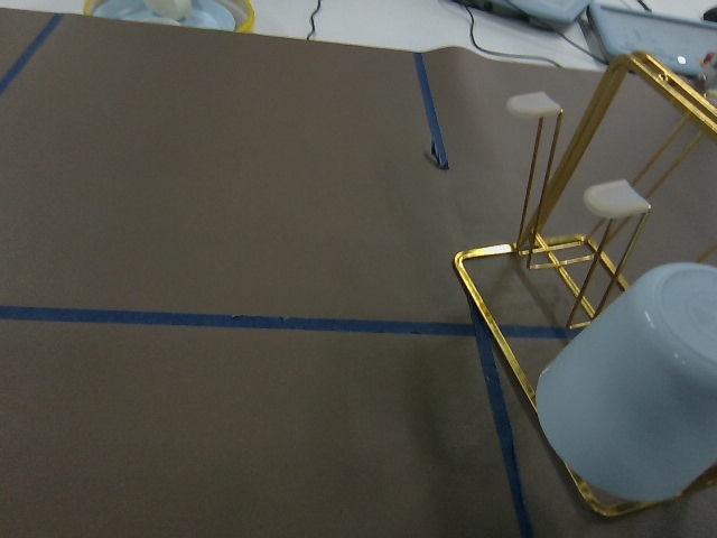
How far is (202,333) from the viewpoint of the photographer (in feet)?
1.08

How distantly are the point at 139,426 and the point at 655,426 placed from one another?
257 millimetres

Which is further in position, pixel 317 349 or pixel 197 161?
pixel 197 161

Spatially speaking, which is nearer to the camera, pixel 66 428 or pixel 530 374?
pixel 66 428

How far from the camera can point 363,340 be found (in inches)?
13.41

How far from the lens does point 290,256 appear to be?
1.232 ft

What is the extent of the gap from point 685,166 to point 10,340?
0.59 meters

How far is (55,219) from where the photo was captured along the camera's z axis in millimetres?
370

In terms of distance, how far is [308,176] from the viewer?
427mm

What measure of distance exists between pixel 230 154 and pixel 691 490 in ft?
1.30

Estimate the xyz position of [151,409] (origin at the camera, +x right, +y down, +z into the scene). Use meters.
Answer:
(-0.117, 0.079, 0.295)

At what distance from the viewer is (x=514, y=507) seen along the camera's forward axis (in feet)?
0.94

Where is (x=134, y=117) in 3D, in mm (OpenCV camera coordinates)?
(-192, -132, 445)

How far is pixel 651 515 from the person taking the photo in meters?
0.29

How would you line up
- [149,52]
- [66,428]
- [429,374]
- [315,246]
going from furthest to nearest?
[149,52], [315,246], [429,374], [66,428]

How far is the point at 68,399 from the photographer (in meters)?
0.29

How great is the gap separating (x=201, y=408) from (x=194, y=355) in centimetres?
3.5

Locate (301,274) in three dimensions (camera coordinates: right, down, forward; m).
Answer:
(-0.040, 0.002, 0.367)

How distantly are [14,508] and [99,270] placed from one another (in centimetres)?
15.0

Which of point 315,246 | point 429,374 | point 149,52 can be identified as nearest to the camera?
point 429,374

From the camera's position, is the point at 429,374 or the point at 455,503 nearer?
the point at 455,503

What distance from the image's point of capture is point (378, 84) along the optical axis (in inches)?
20.47

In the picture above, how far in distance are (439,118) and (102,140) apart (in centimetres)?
30.0
